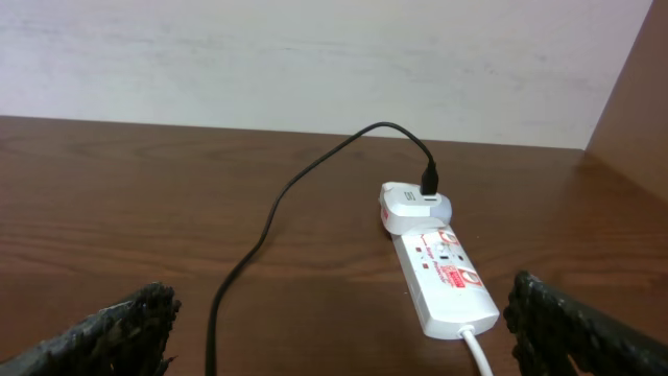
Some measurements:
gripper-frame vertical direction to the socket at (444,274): down
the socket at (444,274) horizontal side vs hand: right
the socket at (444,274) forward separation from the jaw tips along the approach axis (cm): 17
